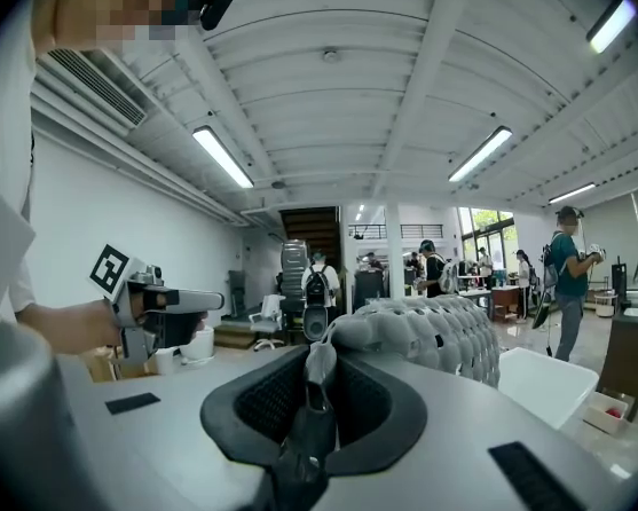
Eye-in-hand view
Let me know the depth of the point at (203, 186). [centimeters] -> 274.9
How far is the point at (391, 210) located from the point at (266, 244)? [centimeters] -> 312.6
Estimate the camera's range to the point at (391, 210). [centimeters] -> 309.2
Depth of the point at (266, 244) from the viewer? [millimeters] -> 4471
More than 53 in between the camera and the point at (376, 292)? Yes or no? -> Yes.
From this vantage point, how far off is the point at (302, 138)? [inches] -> 77.6
